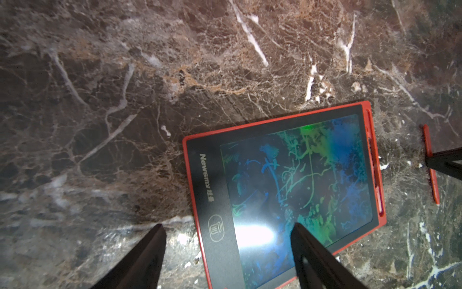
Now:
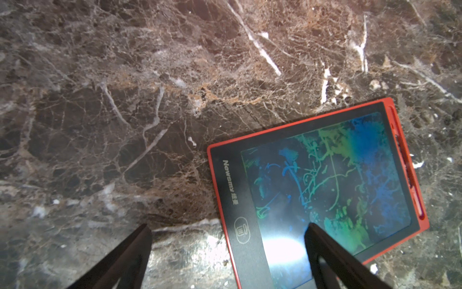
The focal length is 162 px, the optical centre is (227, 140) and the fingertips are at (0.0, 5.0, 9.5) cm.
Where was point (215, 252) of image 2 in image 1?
[186, 250]
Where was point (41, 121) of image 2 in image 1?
out of view
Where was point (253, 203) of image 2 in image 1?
[230, 200]
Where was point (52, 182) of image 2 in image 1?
out of view
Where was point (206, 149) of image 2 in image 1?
[181, 140]
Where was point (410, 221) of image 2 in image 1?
[372, 217]
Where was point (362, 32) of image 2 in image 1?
[350, 31]
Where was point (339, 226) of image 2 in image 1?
[311, 222]
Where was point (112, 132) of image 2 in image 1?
[65, 113]
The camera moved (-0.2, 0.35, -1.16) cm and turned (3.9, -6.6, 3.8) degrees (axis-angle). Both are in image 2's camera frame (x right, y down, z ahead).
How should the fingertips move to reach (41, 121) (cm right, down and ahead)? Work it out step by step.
Match in image 1: out of view, so can't triangulate
Depth by eye ≈ 11.8 cm
Right of the camera = (x - centre x) * depth / focal length = (41 - 227) * 11.8 / 162 = -13.5 cm
Down from the camera = (y - centre y) * depth / focal length = (121 - 140) * 11.8 / 162 = -1.4 cm
From the fingertips = (right, down, depth) - fingertips = (-13.5, -1.4, 11.8) - (0.0, 5.0, 9.5) = (-13.5, -6.4, 2.3) cm
If I closed now, would that point be between the fingertips? no
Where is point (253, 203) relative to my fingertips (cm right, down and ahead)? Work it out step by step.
Match in image 1: (230, 200)
Lens distortion: small
Without the rotation = (230, 200) rotated by (-3.9, 6.6, -3.8) degrees = (254, 213)
Disparity in y = 213 - 203 = 10 px
Pixels from centre = 213 - 140 = 73 px
Depth = (focal length * move down - pixels from centre * move ahead) / disparity = (162 * 0.35 - 73 * (-1.16)) / 10 = (56.7 - (-84.68)) / 10 = 141.38 / 10 = 14.1 cm
Right of the camera ≈ 2.3 cm
Down from the camera ≈ 5.1 cm
From the fingertips = (right, down, depth) - fingertips = (2.3, 5.1, 14.1) - (0.0, 5.0, 9.5) = (2.3, 0.1, 4.6) cm
If I closed now, would that point be between the fingertips? no
